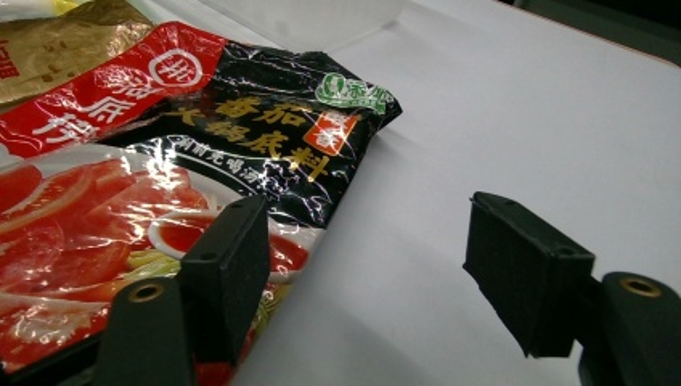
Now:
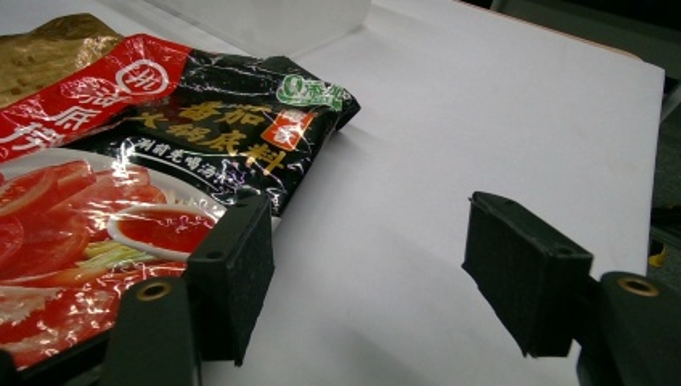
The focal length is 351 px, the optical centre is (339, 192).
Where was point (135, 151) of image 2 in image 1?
[175, 151]
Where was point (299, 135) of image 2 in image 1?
[342, 140]
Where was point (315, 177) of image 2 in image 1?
[357, 185]
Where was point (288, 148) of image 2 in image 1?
[331, 153]
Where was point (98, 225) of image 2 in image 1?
[139, 232]
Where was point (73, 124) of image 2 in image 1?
[106, 116]
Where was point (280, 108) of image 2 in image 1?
[320, 108]
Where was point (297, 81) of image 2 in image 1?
[338, 80]
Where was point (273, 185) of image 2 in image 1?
[318, 194]
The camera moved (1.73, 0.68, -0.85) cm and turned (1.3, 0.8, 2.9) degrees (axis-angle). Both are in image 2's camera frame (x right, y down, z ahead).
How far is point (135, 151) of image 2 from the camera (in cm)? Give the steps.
In image 1: (175, 151)
Lens distortion: small
Without the rotation = (175, 151) rotated by (-1.3, -0.8, -2.9) degrees = (168, 167)
Disparity in x = 168 - 135 = 33 px
Pixels from centre = 168 - 339 = -171 px
Depth = (focal length × move right - pixels from centre × move ahead) / disparity = (351 × 1.73 - (-171) × (-0.85)) / 33 = (607.23 - 145.35) / 33 = 461.88 / 33 = 14.0 cm
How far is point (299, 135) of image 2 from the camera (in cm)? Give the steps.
In image 1: (342, 140)
Lens distortion: small
Without the rotation = (342, 140) rotated by (-1.3, -0.8, -2.9) degrees = (335, 148)
Disparity in x = 335 - 299 = 36 px
Pixels from centre = 335 - 339 = -4 px
Depth = (focal length × move right - pixels from centre × move ahead) / disparity = (351 × 1.73 - (-4) × (-0.85)) / 36 = (607.23 - 3.4) / 36 = 603.83 / 36 = 16.8 cm
